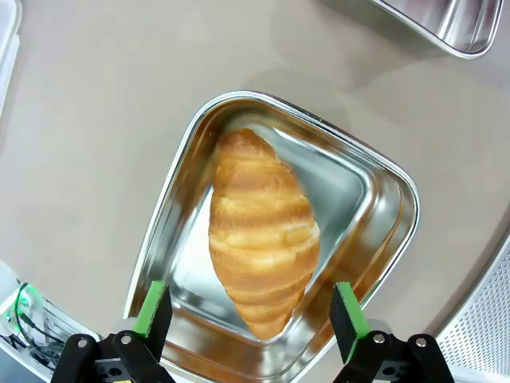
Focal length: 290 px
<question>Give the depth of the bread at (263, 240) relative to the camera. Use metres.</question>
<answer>~0.155 metres.</answer>
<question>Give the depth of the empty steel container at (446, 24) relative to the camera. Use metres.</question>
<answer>~0.139 metres.</answer>
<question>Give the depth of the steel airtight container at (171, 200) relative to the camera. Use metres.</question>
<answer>~0.151 metres.</answer>
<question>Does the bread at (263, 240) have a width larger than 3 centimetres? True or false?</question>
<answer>True.</answer>
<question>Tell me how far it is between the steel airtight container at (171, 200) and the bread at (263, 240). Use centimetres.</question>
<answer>~5.4 centimetres.</answer>
